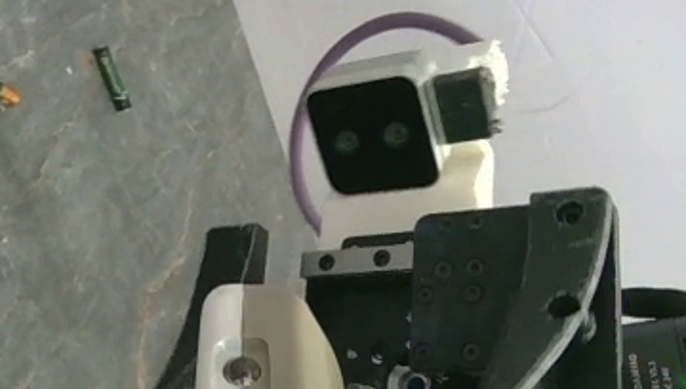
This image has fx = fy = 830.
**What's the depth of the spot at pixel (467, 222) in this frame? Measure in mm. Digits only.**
260

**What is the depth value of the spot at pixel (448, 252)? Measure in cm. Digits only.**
25.9

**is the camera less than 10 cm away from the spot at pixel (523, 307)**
No.

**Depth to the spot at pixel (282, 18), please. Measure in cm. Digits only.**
79.5

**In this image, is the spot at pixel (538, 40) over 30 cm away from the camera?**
Yes.

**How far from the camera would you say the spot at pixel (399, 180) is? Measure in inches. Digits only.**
11.4

